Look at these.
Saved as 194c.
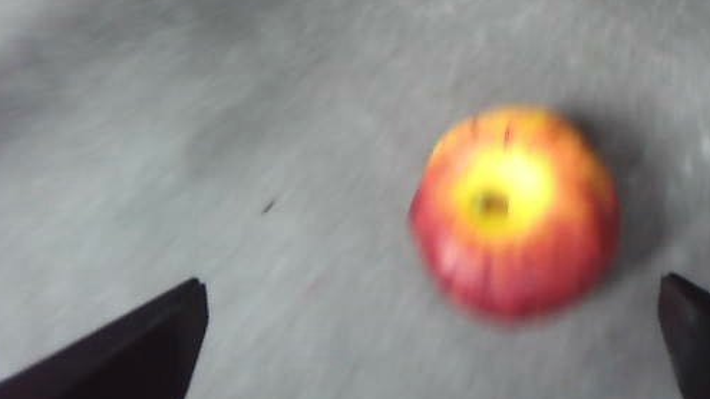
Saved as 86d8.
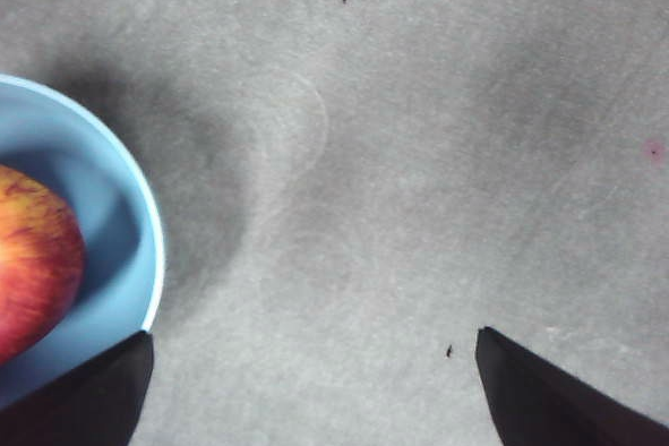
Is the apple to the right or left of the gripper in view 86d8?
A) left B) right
A)
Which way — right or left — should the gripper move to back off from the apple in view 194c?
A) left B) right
A)
